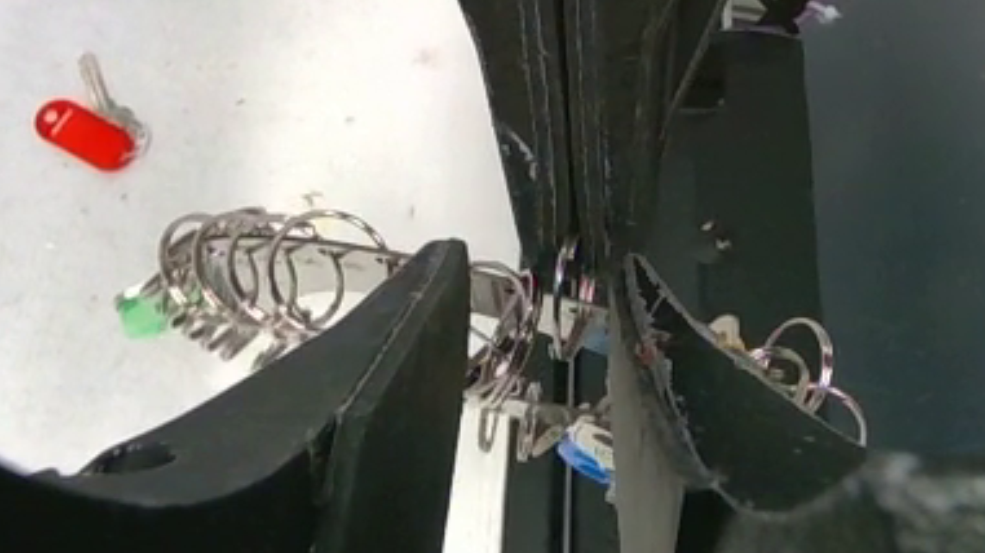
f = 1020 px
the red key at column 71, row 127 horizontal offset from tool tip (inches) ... left by 9
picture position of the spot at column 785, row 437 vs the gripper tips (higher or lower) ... lower
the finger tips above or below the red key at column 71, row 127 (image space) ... below
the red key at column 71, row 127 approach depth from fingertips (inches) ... 9
